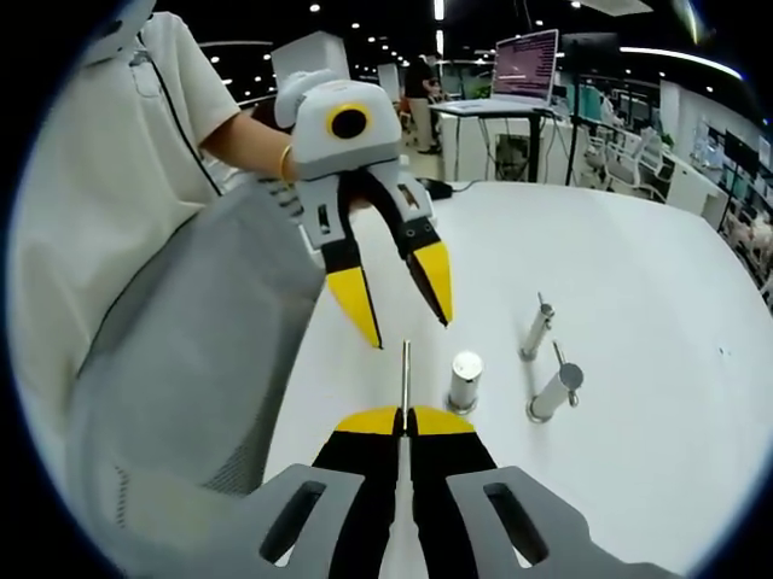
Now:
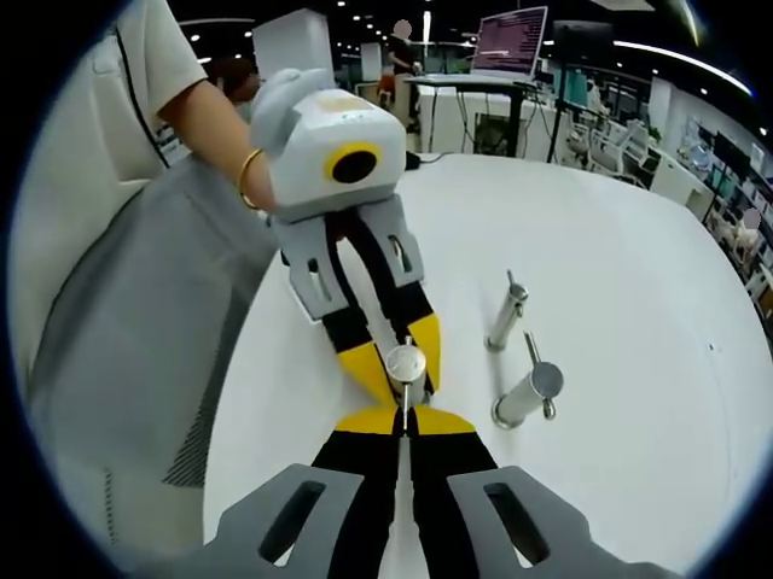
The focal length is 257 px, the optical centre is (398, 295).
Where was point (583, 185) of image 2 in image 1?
[601, 204]
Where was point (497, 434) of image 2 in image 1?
[529, 429]
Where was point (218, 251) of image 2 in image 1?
[272, 274]
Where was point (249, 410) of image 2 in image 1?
[309, 417]
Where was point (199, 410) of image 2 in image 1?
[254, 419]
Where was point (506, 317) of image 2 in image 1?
[537, 331]
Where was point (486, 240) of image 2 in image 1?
[516, 264]
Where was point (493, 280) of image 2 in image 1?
[523, 300]
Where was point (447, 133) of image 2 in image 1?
[472, 160]
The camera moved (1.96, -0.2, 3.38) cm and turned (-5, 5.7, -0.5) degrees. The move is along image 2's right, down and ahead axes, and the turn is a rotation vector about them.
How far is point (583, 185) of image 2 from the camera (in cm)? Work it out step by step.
Same point in image 1: (601, 204)
Lens distortion: too large to triangulate
Depth ≈ 38.6 cm
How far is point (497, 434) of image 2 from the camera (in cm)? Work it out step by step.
Same point in image 1: (529, 429)
Lens distortion: too large to triangulate
Depth ≈ 14.5 cm
